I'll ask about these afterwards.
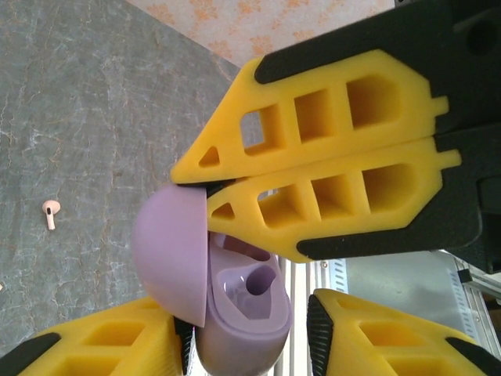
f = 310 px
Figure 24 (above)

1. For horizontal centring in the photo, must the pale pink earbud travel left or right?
Right.
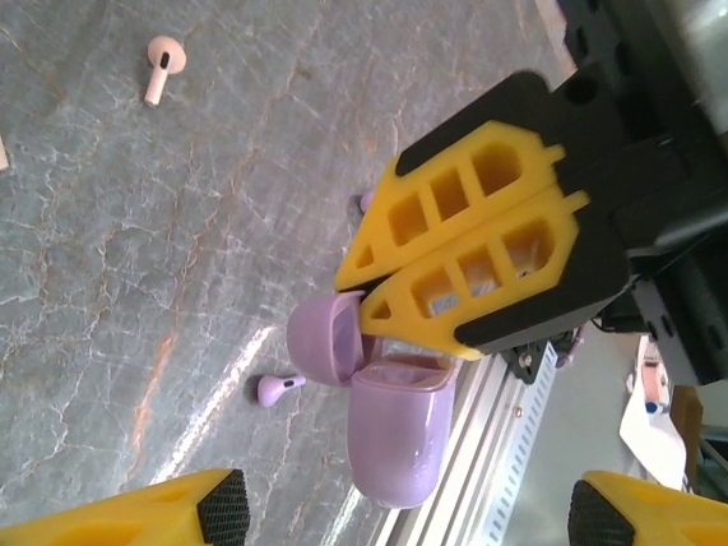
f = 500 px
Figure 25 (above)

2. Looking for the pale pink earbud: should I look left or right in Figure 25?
Left.
